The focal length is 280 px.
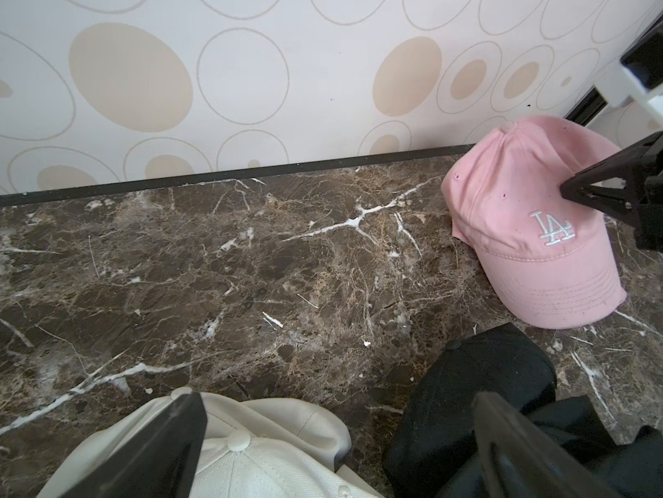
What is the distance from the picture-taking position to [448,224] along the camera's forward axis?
15.93 inches

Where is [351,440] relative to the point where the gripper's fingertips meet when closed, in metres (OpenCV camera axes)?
(0.016, 0.115, 0.161)

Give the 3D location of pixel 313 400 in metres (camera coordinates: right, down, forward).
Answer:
(-0.016, 0.136, 0.268)

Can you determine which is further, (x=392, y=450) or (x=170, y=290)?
(x=170, y=290)

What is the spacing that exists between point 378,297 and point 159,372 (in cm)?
23.0

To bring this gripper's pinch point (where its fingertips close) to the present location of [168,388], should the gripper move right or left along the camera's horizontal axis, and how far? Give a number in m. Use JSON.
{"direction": "left", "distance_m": 0.148}

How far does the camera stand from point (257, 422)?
21.8 cm

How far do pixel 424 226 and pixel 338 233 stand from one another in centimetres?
12.9

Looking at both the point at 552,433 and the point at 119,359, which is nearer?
the point at 552,433

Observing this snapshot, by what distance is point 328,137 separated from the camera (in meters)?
0.43

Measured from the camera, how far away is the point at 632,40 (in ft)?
1.52

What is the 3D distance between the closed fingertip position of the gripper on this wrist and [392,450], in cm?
16.1

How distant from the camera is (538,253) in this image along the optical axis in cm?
29.8

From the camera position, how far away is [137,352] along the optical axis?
10.35 inches

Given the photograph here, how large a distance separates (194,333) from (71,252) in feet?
0.51

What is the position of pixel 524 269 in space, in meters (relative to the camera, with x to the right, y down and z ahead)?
(0.220, 0.022, 0.312)

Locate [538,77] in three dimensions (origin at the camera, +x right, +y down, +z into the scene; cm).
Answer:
(35.7, -27.6, 46.8)

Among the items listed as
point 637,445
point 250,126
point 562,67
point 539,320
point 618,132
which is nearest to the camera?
point 637,445

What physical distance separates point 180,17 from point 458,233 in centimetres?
39.1

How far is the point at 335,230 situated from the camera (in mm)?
366

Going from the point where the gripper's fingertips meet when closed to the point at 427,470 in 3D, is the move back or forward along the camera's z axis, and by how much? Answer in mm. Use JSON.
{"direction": "forward", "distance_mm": 109}

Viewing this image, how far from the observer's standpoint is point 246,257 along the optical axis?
1.074 ft

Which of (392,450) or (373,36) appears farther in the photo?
(373,36)

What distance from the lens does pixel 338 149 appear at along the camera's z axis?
456mm

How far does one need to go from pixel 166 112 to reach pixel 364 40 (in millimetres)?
249

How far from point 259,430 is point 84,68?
1.152 ft

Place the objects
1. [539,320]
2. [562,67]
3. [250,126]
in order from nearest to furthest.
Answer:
[539,320] → [250,126] → [562,67]
